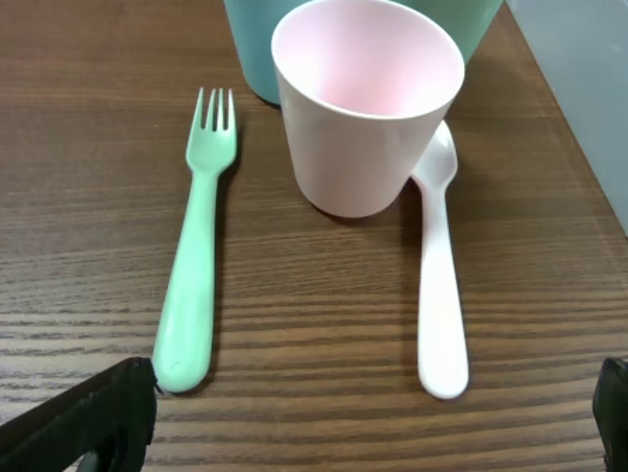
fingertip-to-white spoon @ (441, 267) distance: 13.0 cm.
